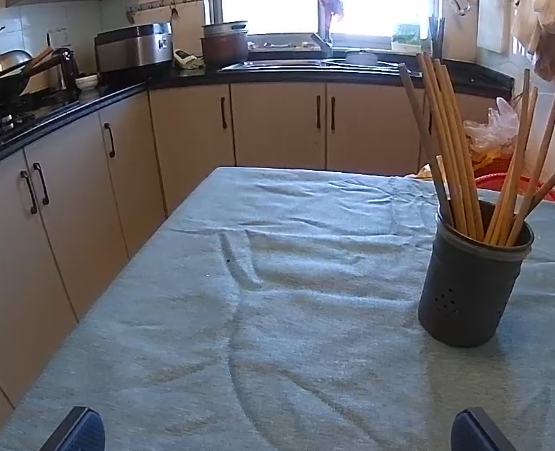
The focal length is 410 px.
nearest pick (the point at column 387, row 365, the point at column 341, row 33): The point at column 387, row 365.
measured depth of the point at column 537, row 29: 0.86 metres.
depth diff the point at column 144, row 139 - the point at column 223, row 199: 1.04 metres.
